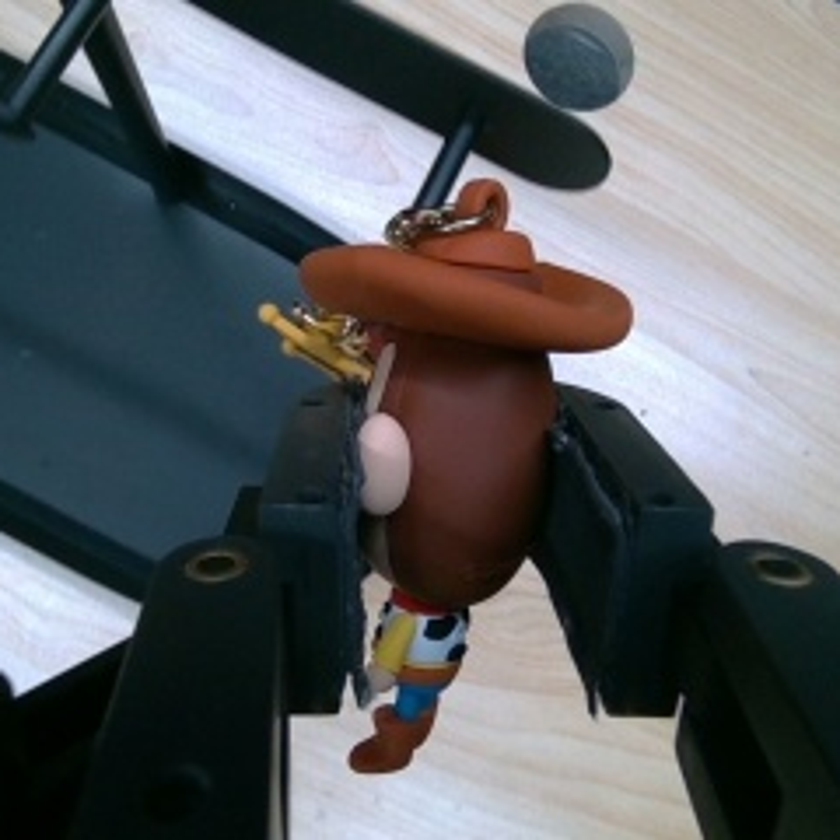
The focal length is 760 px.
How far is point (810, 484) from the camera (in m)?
0.328
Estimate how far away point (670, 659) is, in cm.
7.9
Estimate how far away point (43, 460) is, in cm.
29.9
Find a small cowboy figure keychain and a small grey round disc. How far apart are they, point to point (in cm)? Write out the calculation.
Small cowboy figure keychain: at (456, 460), depth ≈ 9.2 cm
Small grey round disc: at (579, 57), depth ≈ 32.9 cm
Difference in the image plane ≈ 17.8 cm
Depth difference = 32.9 - 9.2 = 23.7 cm
Total distance = sqrt(difference in the image plane^2 + depth difference^2) = sqrt(17.8^2 + 23.7^2) = 29.6 cm
